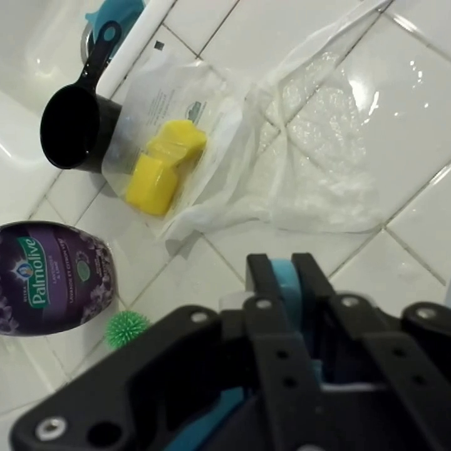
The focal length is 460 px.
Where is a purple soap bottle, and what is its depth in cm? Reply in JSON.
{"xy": [18, 282], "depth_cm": 36.3}
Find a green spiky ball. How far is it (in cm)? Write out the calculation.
Location: (127, 324)
Opposite edges: (106, 341), (140, 314)
Span in pixels = sqrt((140 - 106)^2 + (341 - 314)^2) = 43 px
Real span: about 3.9 cm
Distance from the camera = focal length * real span / span in pixels = 460 * 3.9 / 43 = 41.7 cm
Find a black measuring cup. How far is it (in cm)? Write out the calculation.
Location: (79, 114)
Opposite edges: (64, 87), (120, 105)
Span in pixels = sqrt((120 - 64)^2 + (105 - 87)^2) = 59 px
Real span: about 5.2 cm
Distance from the camera = focal length * real span / span in pixels = 460 * 5.2 / 59 = 40.5 cm
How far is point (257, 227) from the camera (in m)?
0.388
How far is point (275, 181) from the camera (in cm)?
36.8
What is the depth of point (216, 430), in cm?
8.8
